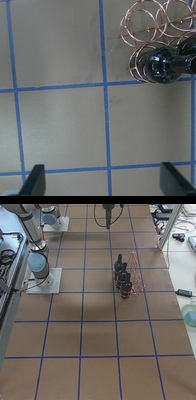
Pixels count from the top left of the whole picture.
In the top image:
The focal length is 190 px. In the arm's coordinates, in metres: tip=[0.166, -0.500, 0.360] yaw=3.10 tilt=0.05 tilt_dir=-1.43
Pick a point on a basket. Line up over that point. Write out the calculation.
Basket: pixel (147, 24)
Where the gripper would land: (93, 113)
Offset right in the picture: about 0.147 m
Offset up in the picture: about 0.231 m
Picture right, in the arm's axes = (cos(yaw), sin(yaw)) = (cos(3.10), sin(3.10)) = (-0.999, 0.042)
Picture up, in the arm's axes = (-sin(yaw), cos(yaw)) = (-0.042, -0.999)
Move = offset right * picture right + offset up * picture up = 0.147 * (-0.999, 0.042) + 0.231 * (-0.042, -0.999) = (-0.157, -0.225) m
Goal = tip + move = (0.166, -0.500) + (-0.157, -0.225) = (0.009, -0.725) m
Distance to move = sqrt((-0.157)^2 + (-0.225)^2) = 0.274 m
Lined up before moving (within 0.02 m)? 0.274 >= 0.02, so no
